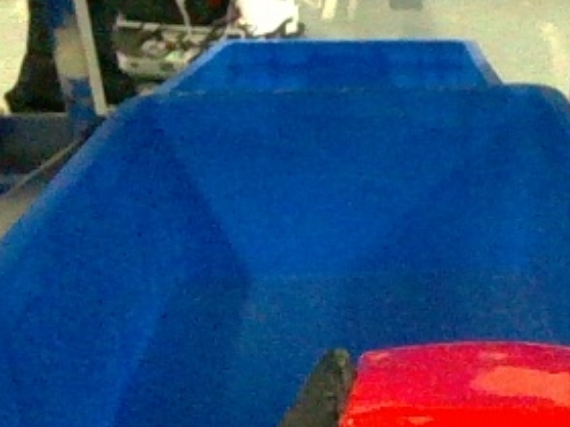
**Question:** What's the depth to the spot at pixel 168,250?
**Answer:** 65.5 centimeters

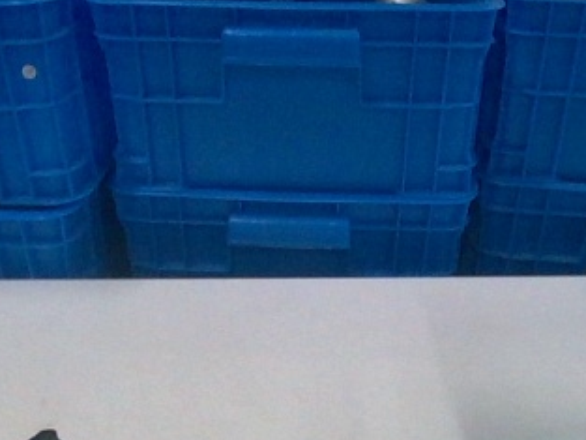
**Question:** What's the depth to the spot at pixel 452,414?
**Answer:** 46.6 centimeters

